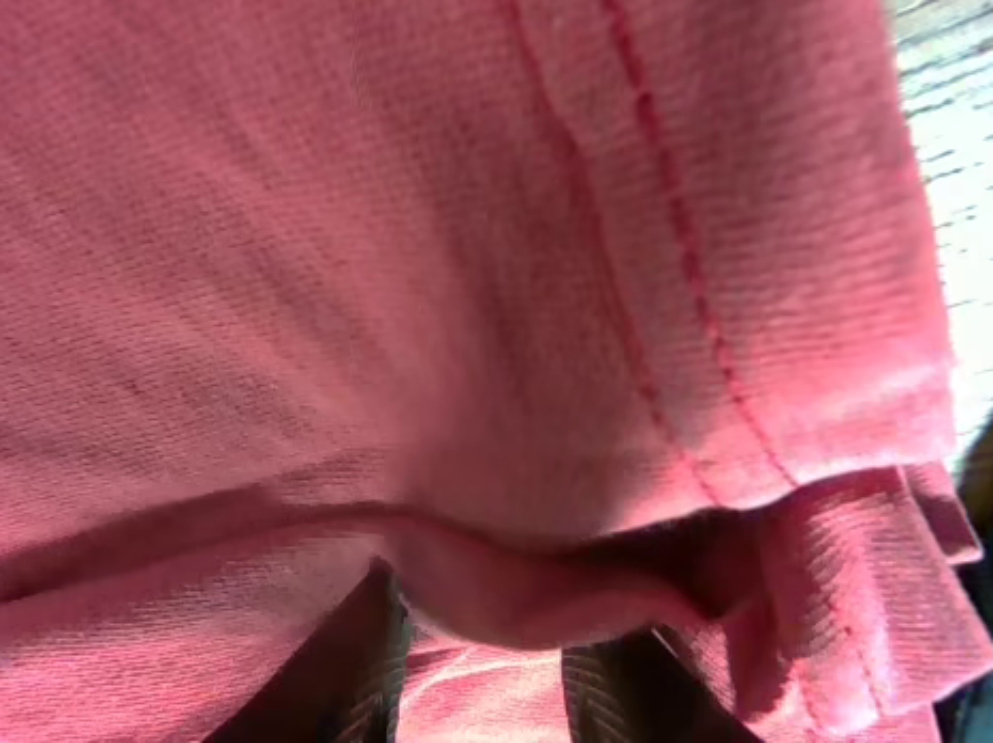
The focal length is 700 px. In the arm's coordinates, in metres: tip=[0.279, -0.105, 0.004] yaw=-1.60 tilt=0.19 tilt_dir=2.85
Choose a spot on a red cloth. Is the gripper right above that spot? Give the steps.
Red cloth: pixel (327, 272)
Spot straight below the gripper: (479, 610)
Gap right in the picture ≈ -0.017 m
Gap up in the picture ≈ 0.047 m
Picture right, in the arm's axes = (cos(yaw), sin(yaw)) = (cos(-1.60), sin(-1.60)) = (-0.029, -1.000)
Picture up, in the arm's axes = (-sin(yaw), cos(yaw)) = (1.000, -0.029)
Move = gap right * picture right + gap up * picture up = -0.017 * (-0.029, -1.000) + 0.047 * (1.000, -0.029) = (0.047, 0.016) m
Goal = tip + move = (0.279, -0.105) + (0.047, 0.016) = (0.326, -0.089) m
Length of the move = sqrt(0.047^2 + 0.016^2) = 0.050 m
Lined up (within 0.02 m)? 0.050 >= 0.02, so no
